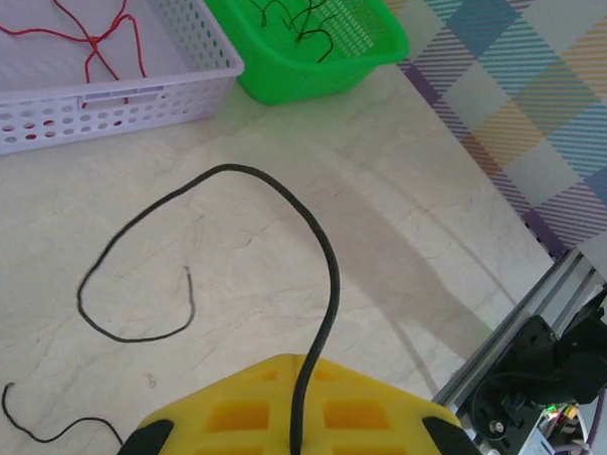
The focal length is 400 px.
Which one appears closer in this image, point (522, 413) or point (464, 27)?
point (522, 413)

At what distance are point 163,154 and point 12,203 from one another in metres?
0.14

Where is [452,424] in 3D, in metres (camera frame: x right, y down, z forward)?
(0.024, 0.031, 0.063)

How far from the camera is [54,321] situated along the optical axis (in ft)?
0.97

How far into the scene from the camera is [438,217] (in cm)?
55.4

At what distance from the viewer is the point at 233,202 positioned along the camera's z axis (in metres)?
0.42

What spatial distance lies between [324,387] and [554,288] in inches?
25.15

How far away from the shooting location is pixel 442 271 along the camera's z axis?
0.51 metres

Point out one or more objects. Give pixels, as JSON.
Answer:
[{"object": "looped cable", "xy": [324, 248]}]

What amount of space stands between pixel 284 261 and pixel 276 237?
0.092 feet

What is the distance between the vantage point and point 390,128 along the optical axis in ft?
1.99

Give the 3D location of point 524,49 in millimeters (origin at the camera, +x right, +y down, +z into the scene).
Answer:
(348, -281, 626)

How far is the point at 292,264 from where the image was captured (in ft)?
1.36

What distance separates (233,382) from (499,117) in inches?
29.17

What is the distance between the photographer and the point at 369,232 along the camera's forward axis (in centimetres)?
48.3

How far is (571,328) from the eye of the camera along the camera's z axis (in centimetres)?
38.4

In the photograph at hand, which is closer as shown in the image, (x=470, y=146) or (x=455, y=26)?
(x=455, y=26)

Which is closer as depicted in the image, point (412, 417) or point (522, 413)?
point (412, 417)
